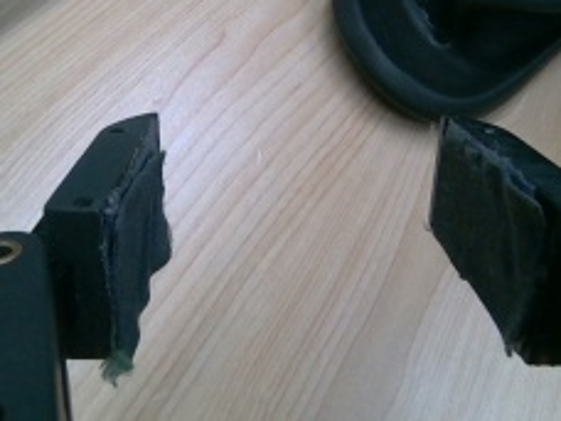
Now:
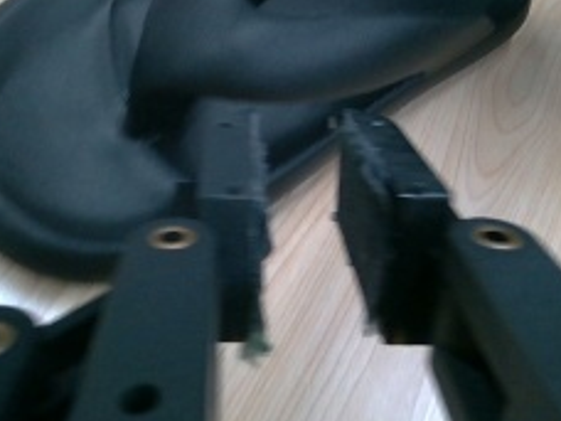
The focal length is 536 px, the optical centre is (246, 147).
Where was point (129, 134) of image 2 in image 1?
moved
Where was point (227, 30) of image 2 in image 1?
moved
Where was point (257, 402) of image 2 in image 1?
[273, 348]
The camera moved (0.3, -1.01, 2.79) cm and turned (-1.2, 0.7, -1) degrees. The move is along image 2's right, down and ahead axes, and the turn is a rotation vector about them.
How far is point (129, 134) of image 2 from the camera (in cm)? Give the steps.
In image 1: it moved, so can't triangulate
Estimated depth ~ 16.0 cm
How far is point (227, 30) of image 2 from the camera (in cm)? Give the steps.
In image 1: it moved, so can't triangulate
Estimated depth ~ 15.0 cm
